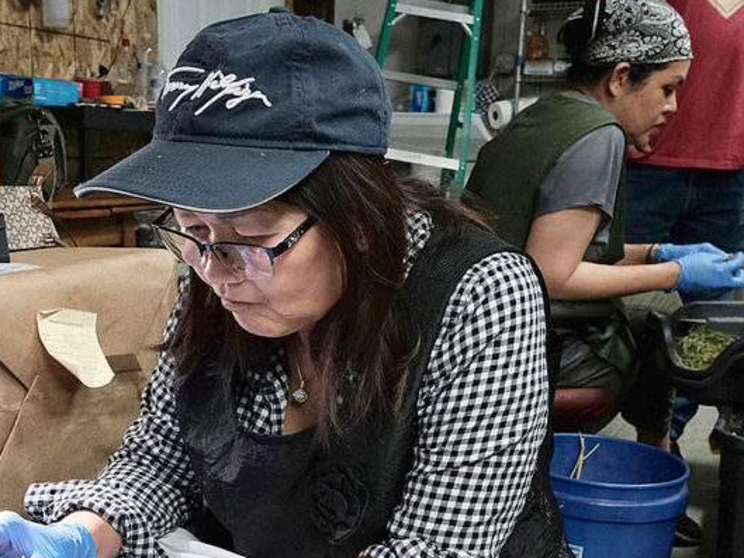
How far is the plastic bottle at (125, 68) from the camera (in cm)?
402.3
